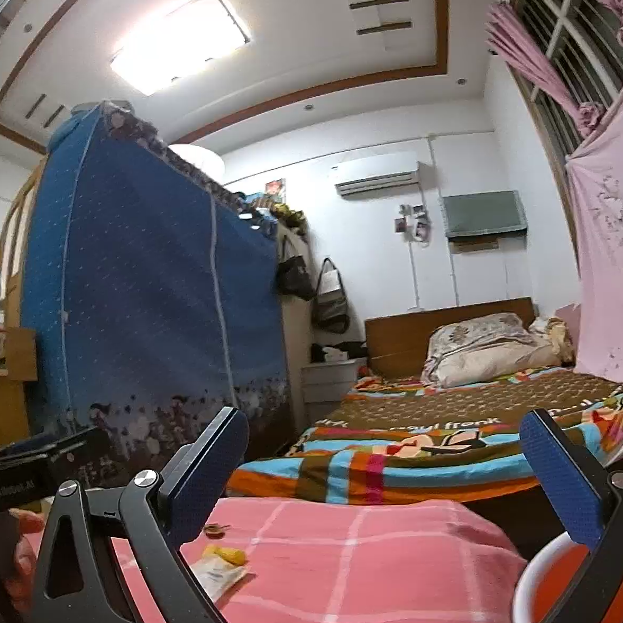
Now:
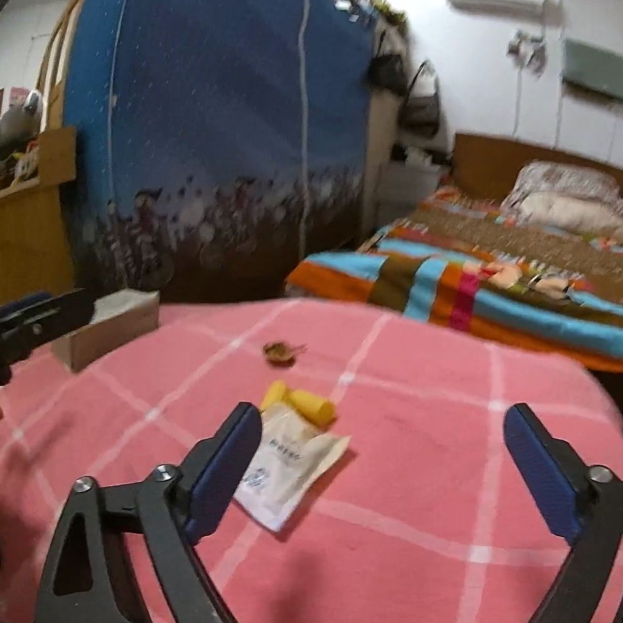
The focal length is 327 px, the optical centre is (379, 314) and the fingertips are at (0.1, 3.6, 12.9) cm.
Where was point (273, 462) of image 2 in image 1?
[208, 580]
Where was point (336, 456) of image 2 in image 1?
[242, 575]
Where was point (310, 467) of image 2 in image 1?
[228, 581]
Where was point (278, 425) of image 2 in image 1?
[210, 565]
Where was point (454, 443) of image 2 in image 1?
[317, 565]
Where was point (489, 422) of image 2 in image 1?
[344, 552]
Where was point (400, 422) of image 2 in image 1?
[284, 558]
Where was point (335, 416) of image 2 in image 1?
[246, 560]
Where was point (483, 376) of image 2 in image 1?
[346, 527]
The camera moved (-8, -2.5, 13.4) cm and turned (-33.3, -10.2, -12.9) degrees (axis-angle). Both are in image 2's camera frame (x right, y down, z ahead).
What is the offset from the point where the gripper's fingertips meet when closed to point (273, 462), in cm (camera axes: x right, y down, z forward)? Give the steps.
Same point in image 1: (208, 580)
Lens distortion: too large to triangulate
Depth ~ 15.0 cm
Right of the camera ~ -5.5 cm
Down from the camera ~ 7.6 cm
Offset = (right, down, depth) - fingertips = (-5.5, 7.6, 15.0) - (0.1, 3.6, 12.9) = (-5.6, 4.0, 2.1) cm
Is that point where the fingertips would close? no
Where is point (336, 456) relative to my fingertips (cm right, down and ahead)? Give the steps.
Same point in image 1: (242, 575)
Lens distortion: too large to triangulate
Depth ~ 15.8 cm
Right of the camera ~ -2.3 cm
Down from the camera ~ 7.4 cm
Offset = (right, down, depth) - fingertips = (-2.3, 7.4, 15.8) - (0.1, 3.6, 12.9) = (-2.4, 3.8, 2.9) cm
Is that point where the fingertips would close? no
